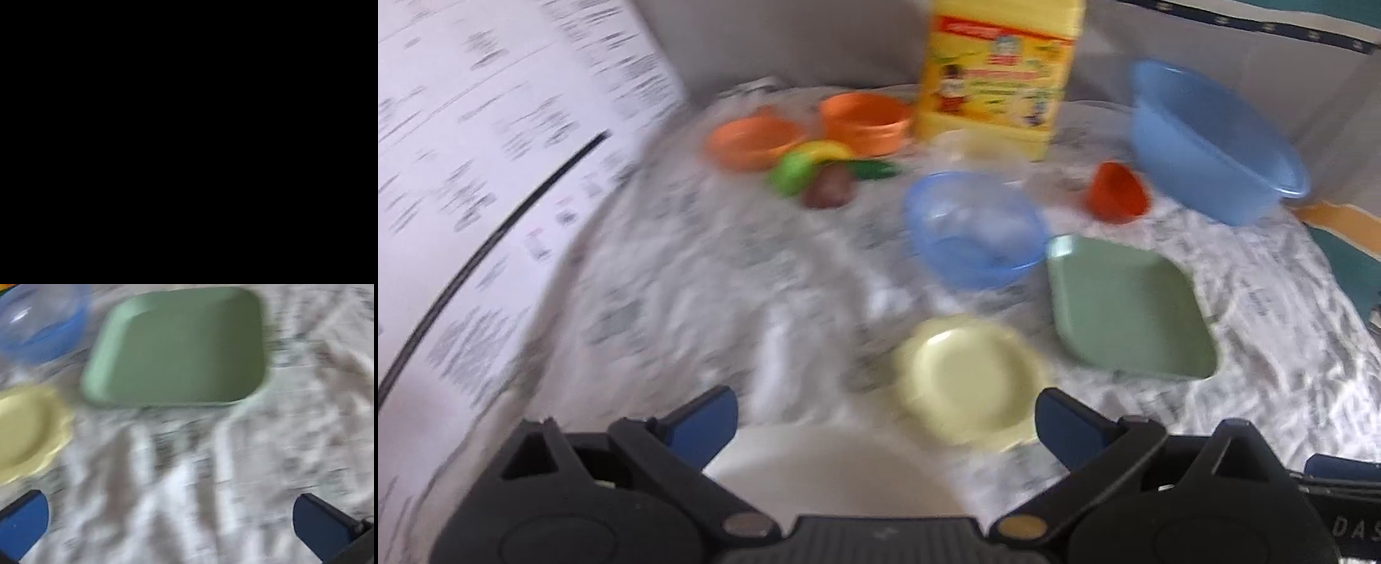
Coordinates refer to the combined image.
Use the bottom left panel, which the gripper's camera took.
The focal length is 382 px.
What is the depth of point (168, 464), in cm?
24.6
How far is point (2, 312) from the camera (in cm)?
34.3
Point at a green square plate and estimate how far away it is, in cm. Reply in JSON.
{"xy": [181, 348], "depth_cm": 31.5}
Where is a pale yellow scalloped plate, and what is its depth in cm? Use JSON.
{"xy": [15, 433], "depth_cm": 29.3}
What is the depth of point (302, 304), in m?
0.320
